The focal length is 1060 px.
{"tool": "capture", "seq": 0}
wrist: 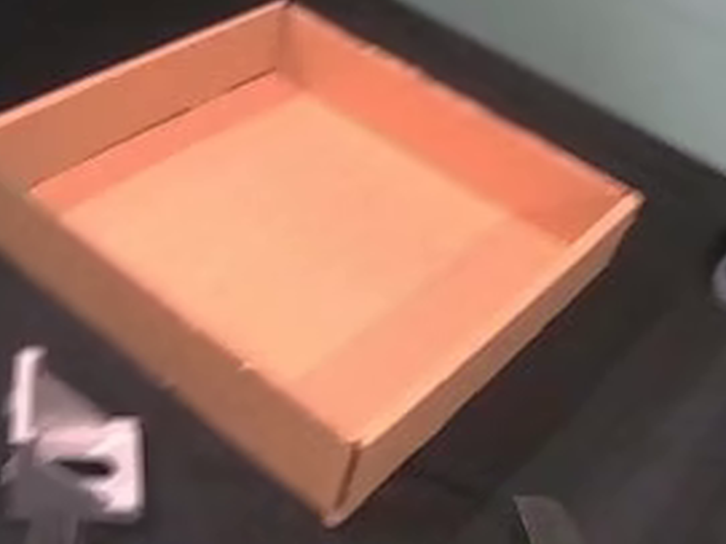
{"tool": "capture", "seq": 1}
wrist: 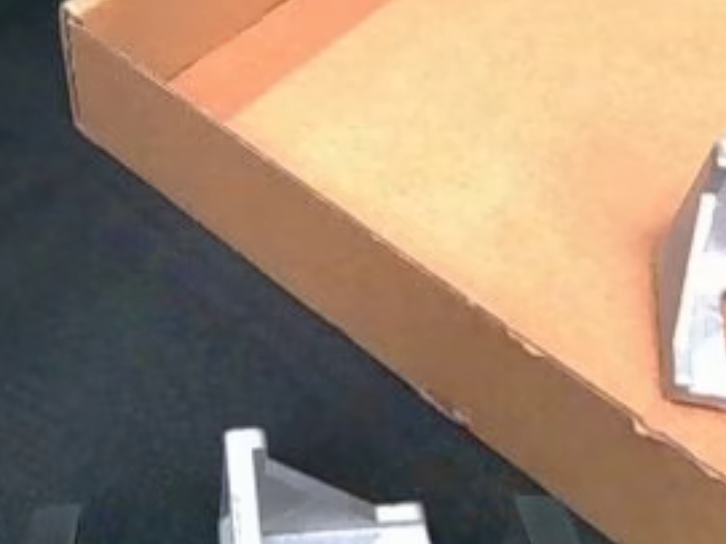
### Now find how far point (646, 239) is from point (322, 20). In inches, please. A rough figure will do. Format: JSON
{"result_in": 4}

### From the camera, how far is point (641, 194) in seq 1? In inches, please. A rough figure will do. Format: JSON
{"result_in": 11}

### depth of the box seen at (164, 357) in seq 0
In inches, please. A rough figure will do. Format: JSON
{"result_in": 14}

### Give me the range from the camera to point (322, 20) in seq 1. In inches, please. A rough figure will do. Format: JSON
{"result_in": 12}

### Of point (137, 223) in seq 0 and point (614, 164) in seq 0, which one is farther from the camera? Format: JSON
{"result": "point (614, 164) in seq 0"}

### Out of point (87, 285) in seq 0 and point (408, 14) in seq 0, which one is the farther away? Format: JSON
{"result": "point (408, 14) in seq 0"}

